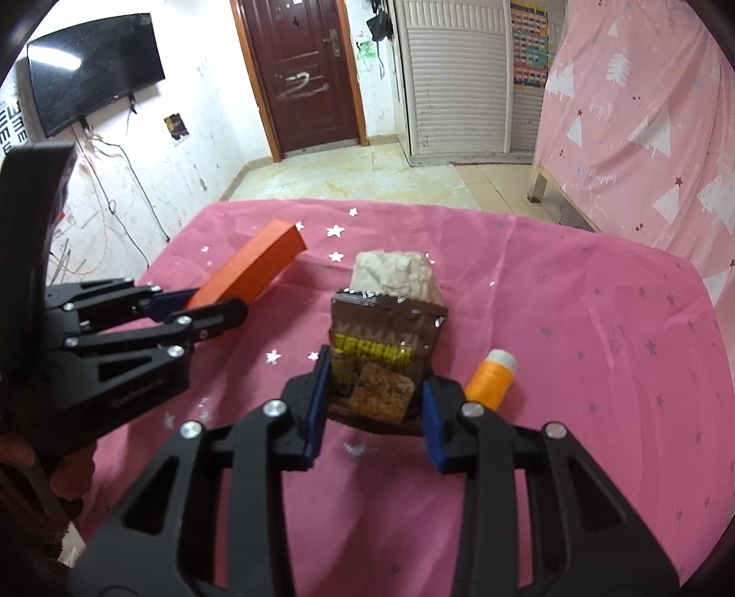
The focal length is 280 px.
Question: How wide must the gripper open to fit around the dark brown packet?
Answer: 0.037 m

